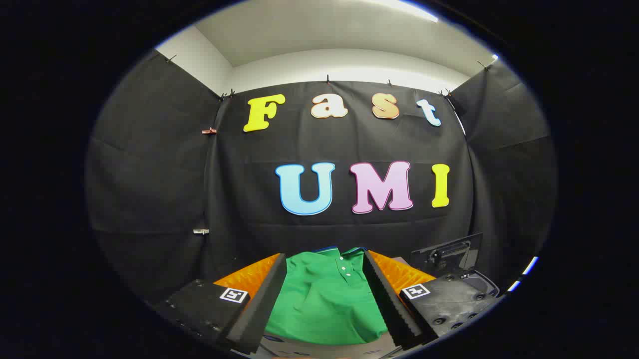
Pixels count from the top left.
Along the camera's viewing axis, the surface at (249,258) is 82.3 centimeters out.
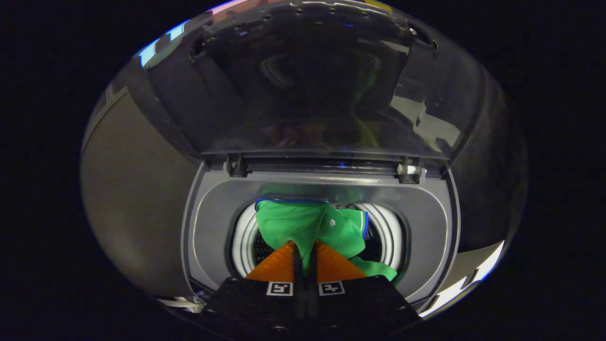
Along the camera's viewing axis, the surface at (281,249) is 11.7 centimeters out.
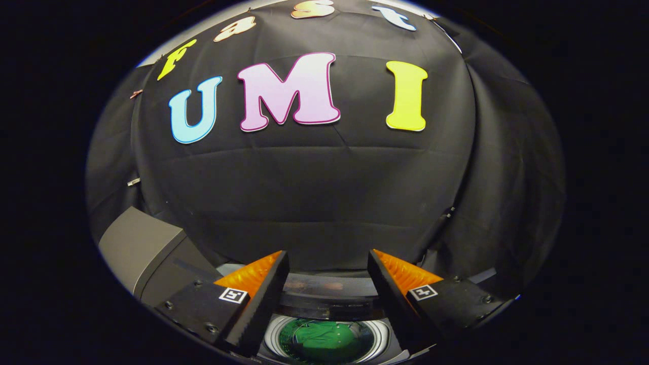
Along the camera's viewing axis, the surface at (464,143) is 54.8 centimeters out.
